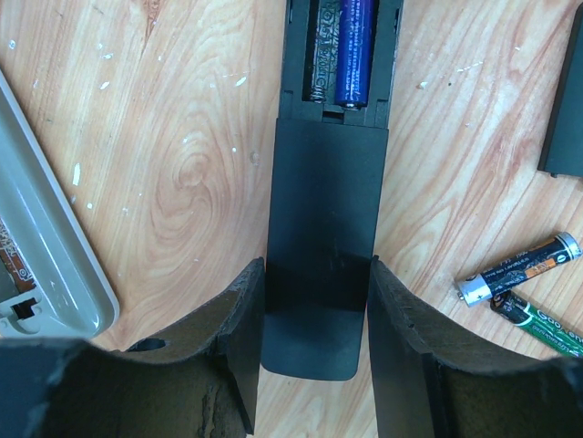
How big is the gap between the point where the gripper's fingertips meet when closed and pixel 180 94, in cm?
8.4

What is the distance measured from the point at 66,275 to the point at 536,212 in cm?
17.6

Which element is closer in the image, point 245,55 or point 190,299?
point 245,55

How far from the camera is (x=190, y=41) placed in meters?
0.15

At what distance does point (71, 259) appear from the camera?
158 mm

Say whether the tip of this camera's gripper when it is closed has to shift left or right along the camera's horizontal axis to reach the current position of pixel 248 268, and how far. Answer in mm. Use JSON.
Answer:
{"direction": "left", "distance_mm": 25}

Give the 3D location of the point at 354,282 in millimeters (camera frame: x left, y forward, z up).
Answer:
(-23, 139, -23)

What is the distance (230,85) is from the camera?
5.79 inches

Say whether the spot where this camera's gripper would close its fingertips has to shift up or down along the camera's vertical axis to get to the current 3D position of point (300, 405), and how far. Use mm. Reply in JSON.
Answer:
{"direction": "down", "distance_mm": 61}

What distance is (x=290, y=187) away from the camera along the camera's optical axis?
136 mm

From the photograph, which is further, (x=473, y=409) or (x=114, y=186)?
(x=114, y=186)

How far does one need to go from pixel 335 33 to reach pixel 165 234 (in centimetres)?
10.1

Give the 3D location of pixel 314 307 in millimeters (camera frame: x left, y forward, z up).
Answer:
(-9, 142, -32)

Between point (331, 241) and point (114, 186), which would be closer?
point (331, 241)

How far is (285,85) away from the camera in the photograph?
13.0 cm

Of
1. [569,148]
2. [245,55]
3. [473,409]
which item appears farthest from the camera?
[245,55]

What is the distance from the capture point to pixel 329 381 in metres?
0.16

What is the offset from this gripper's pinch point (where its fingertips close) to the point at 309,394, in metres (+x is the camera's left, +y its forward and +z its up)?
(0.003, 0.017, -0.056)

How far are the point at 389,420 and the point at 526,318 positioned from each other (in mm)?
72

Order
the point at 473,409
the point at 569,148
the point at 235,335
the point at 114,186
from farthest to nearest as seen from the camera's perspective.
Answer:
1. the point at 114,186
2. the point at 569,148
3. the point at 235,335
4. the point at 473,409

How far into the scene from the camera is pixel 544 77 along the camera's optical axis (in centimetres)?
12.5

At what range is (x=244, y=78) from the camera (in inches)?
5.73

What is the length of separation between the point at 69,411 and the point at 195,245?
13.1 centimetres

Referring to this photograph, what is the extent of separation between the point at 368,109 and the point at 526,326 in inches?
3.73

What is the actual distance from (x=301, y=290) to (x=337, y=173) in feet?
0.14

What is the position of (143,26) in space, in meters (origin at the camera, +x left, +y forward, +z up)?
(0.054, 0.149, 0.071)

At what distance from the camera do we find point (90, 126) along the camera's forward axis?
16.2 cm
